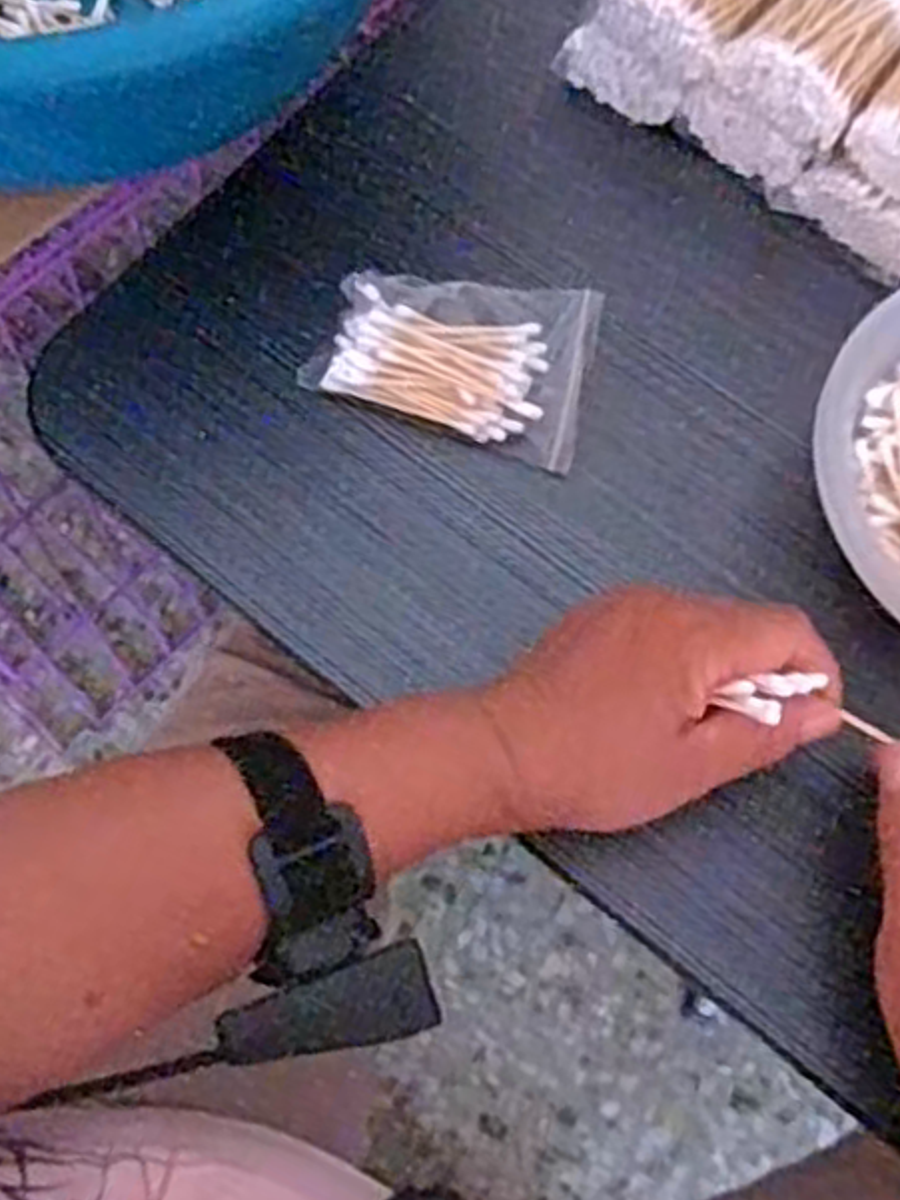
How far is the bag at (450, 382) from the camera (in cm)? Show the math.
Edge pixels: (299, 368), (572, 463)
Actual size ≈ 12.0 cm
Size in the image = √((572 − 299)² + (463 − 368)²) = 289 px
Focal length ≈ 1250 px
Depth = focal length × actual size / size in the image = 1250 × 12.0 / 289 = 51.9 cm
